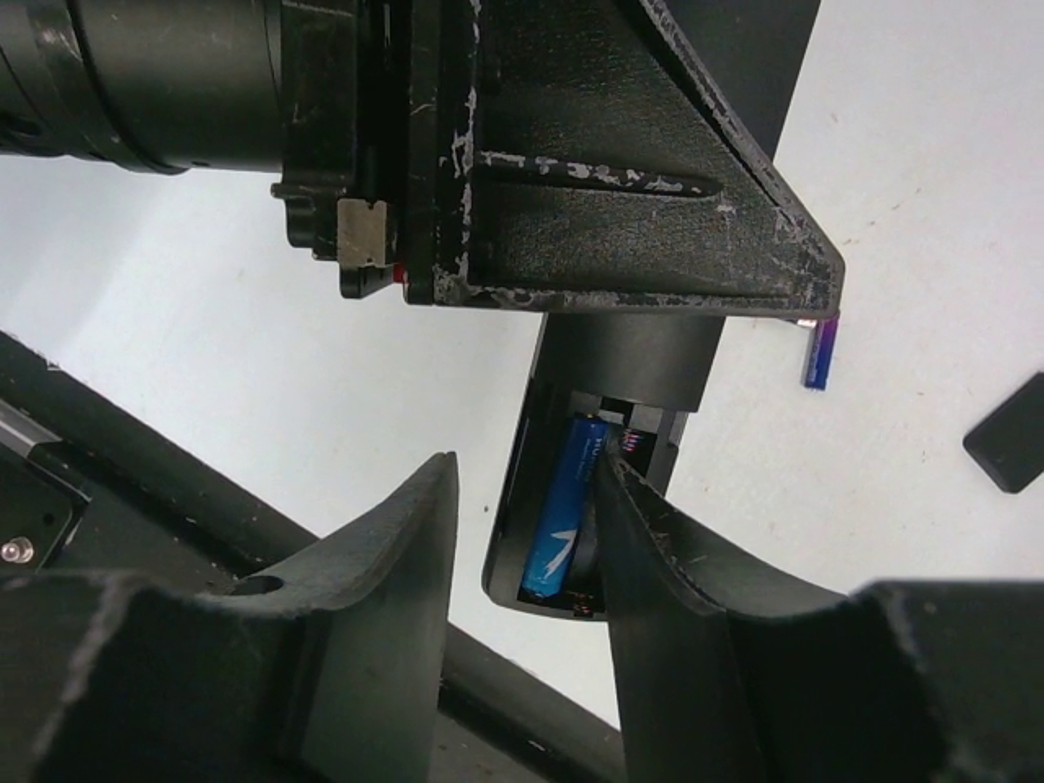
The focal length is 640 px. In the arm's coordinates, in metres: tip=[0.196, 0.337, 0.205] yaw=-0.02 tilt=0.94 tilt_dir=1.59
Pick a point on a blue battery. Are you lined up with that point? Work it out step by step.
Blue battery: pixel (557, 537)
Going straight down, the gripper lands at: (523, 467)
Gap right in the picture ≈ 0.007 m
Gap up in the picture ≈ -0.016 m
Picture right, in the arm's axes = (cos(yaw), sin(yaw)) = (cos(-0.02), sin(-0.02)) = (1.000, -0.020)
Picture up, in the arm's axes = (-sin(yaw), cos(yaw)) = (0.020, 1.000)
Move = gap right × picture right + gap up × picture up = 0.007 × (1.000, -0.020) + (-0.016) × (0.020, 1.000) = (0.007, -0.016) m
New position = tip + move = (0.196, 0.337) + (0.007, -0.016) = (0.203, 0.321) m
Length of the move = √(0.007² + (-0.016)²) = 0.017 m
Lined up (within 0.02 m)? 0.017 < 0.02, so yes
